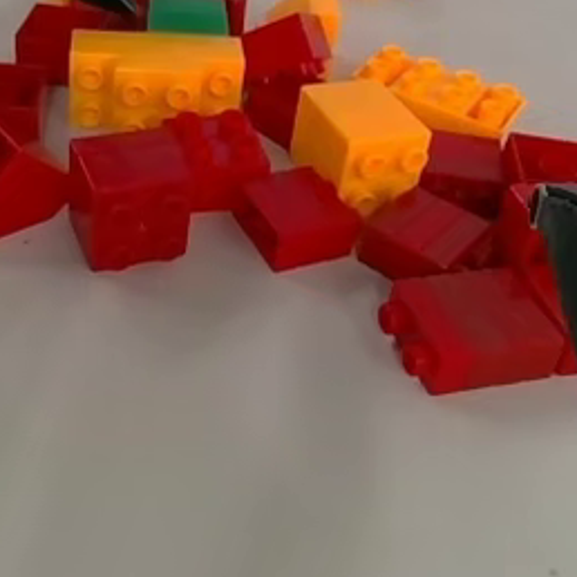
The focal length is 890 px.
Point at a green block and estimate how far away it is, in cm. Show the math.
Pixel: (188, 14)
Edges: (149, 11), (227, 15)
Size in pixels = sqrt((227 - 149)^2 + (15 - 11)^2) = 78 px
Physical size: about 3.1 cm
Depth = focal length * physical size / size in pixels = 890 * 3.1 / 78 = 35.4 cm
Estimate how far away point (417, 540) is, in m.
0.199
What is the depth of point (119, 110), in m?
0.310
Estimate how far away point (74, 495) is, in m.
0.202
